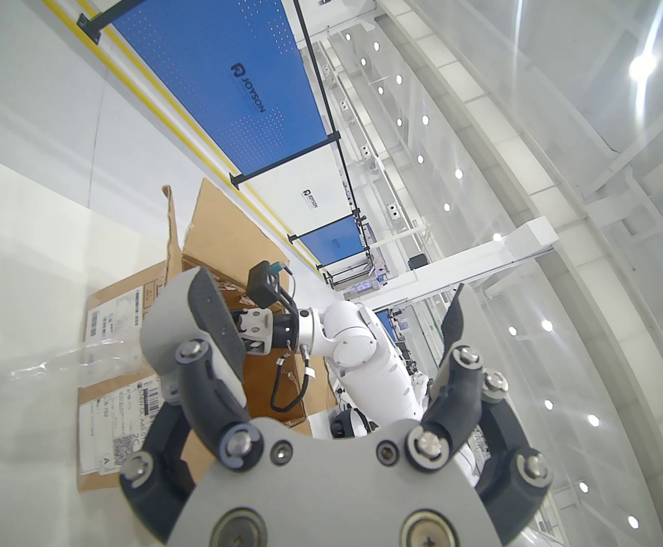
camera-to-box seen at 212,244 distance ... 0.36 meters
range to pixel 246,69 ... 1.72 meters
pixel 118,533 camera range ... 0.26 meters
